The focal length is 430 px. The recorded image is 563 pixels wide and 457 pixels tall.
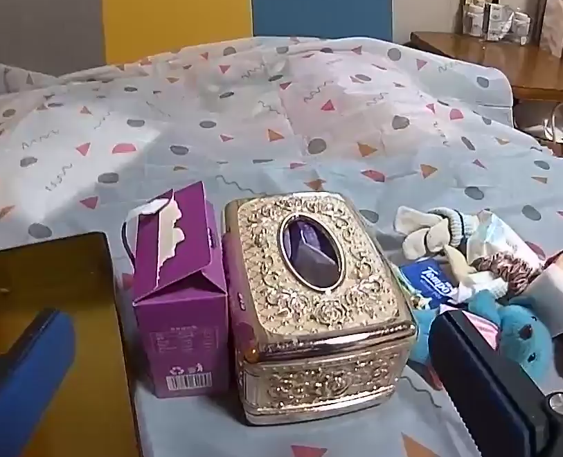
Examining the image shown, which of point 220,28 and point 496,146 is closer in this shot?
point 496,146

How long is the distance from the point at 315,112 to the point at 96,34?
25.49 inches

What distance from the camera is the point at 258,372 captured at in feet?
0.863

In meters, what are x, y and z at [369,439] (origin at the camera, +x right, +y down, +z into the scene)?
(0.071, 0.167, 0.301)

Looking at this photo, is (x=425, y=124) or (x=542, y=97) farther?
(x=542, y=97)

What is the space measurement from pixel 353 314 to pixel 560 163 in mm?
619

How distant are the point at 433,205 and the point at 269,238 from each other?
1.033ft

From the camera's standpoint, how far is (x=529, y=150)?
0.683 metres

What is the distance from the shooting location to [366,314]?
0.277m

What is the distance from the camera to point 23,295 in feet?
1.289

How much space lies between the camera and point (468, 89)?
33.74 inches

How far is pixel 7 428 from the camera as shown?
0.069 metres

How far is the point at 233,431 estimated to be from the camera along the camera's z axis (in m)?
0.304

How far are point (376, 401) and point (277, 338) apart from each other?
0.385 ft

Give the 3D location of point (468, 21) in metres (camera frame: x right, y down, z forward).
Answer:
(0.690, -0.722, 1.293)

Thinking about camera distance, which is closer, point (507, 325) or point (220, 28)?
point (507, 325)

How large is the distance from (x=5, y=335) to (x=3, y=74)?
90.7 centimetres

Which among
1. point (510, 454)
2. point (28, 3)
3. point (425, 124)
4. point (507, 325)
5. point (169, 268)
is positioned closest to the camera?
point (510, 454)

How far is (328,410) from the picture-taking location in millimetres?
306

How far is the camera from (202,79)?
0.904 meters

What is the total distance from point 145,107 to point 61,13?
1.551 ft

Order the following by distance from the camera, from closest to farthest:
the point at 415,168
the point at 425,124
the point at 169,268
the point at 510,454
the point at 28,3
the point at 510,454, the point at 169,268, the point at 415,168, the point at 425,124, the point at 28,3

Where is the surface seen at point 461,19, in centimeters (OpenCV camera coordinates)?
(68.3, -74.8, 133.4)
